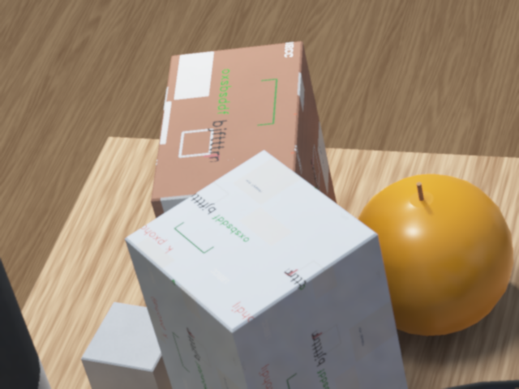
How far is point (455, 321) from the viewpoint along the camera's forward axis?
893 mm

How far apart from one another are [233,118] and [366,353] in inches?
5.63

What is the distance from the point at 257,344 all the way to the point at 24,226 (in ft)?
4.627

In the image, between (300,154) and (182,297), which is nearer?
(182,297)

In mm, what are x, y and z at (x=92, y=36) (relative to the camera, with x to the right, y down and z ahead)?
(-209, -199, 2320)

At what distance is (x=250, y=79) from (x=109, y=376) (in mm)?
171

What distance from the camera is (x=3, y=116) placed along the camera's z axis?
2231 mm

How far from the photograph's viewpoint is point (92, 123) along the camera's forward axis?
7.181 ft

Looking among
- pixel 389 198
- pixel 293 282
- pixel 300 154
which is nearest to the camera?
pixel 293 282

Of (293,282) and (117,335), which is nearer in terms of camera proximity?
(293,282)

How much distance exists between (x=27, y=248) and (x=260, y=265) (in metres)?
1.372

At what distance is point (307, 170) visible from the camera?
0.829 meters

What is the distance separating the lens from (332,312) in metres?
0.706

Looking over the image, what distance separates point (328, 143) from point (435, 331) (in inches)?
46.84

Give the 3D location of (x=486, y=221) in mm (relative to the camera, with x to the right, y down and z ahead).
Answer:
(109, 13, 889)

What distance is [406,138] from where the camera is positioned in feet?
6.774

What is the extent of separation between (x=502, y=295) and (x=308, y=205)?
21.8cm

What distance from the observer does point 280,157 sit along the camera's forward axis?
79.6 cm

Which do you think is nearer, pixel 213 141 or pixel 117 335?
pixel 213 141

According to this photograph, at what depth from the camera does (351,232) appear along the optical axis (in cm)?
70.3

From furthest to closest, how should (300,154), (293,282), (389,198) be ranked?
(389,198), (300,154), (293,282)

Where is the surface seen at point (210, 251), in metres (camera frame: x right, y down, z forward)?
(-0.019, 0.022, 0.710)

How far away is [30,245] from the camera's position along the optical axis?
6.722 ft
